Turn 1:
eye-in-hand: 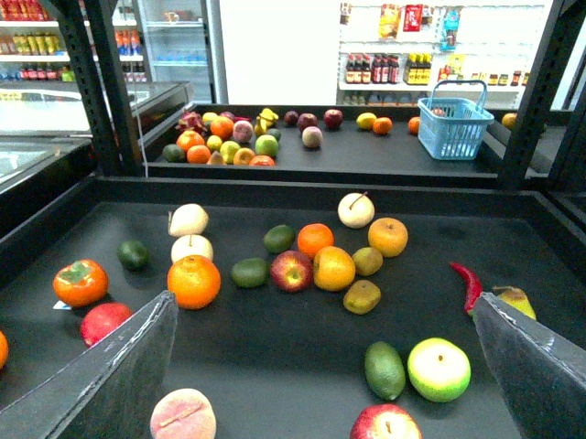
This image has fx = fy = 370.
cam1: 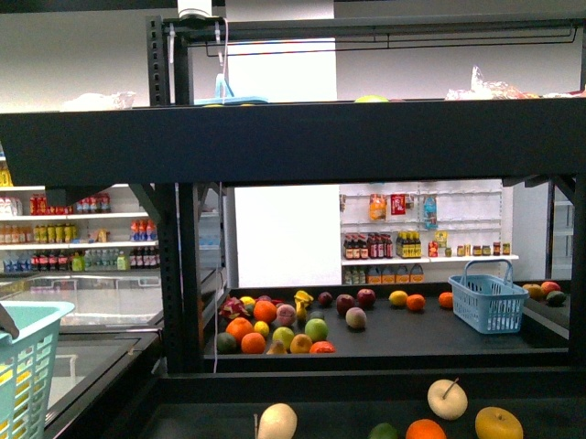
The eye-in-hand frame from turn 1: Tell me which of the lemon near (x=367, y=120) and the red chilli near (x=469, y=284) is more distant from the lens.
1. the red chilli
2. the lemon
2.
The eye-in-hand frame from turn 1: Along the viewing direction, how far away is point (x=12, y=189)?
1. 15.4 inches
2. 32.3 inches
2.
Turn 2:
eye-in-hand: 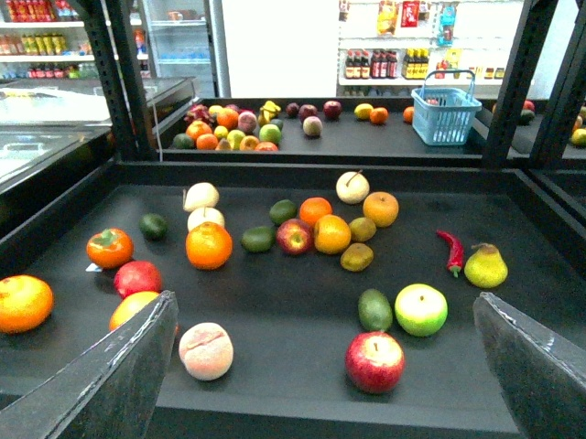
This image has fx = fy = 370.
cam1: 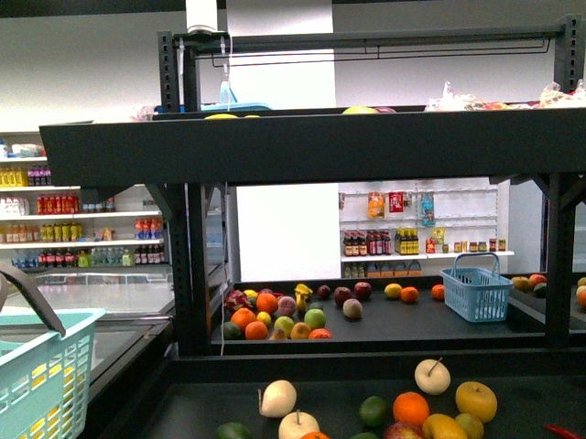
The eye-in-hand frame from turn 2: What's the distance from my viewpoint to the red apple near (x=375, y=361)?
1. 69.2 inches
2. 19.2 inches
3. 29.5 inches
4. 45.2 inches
2.
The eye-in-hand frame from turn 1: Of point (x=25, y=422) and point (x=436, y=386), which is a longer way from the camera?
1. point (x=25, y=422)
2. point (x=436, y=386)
2.
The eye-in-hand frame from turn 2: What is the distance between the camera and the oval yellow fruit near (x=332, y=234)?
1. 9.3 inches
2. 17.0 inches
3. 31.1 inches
3.
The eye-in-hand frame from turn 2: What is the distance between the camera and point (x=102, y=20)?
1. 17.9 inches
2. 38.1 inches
2.
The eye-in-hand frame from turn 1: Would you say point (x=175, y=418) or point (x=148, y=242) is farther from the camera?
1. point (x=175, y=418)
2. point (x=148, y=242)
2.
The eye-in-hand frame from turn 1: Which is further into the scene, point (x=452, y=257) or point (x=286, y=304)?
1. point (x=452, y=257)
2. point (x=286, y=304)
1.
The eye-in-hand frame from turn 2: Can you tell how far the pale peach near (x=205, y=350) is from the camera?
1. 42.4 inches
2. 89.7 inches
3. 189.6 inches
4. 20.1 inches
4.
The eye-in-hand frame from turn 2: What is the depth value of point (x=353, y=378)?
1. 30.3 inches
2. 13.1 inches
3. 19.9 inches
3.
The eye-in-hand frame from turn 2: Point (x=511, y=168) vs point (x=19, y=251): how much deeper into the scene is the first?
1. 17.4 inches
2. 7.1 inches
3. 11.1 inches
3.
